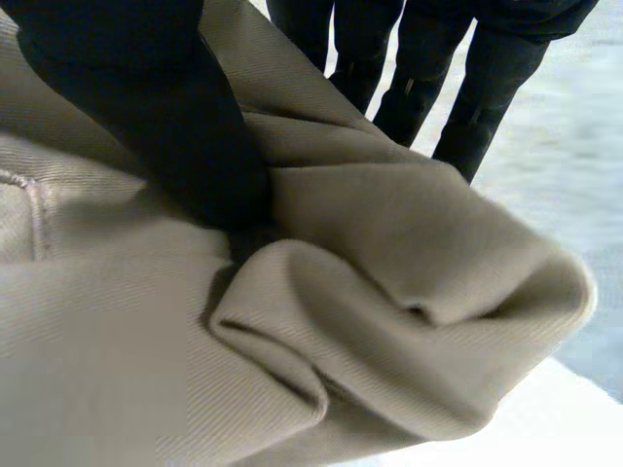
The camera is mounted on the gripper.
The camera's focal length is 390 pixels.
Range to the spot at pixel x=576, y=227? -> Roughly 53.1 cm.
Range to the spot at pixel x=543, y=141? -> Roughly 51.2 cm.
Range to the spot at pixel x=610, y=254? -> Roughly 53.7 cm.
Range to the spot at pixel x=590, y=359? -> Roughly 56.2 cm.
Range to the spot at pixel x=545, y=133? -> Roughly 51.1 cm.
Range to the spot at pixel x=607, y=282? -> Roughly 54.4 cm.
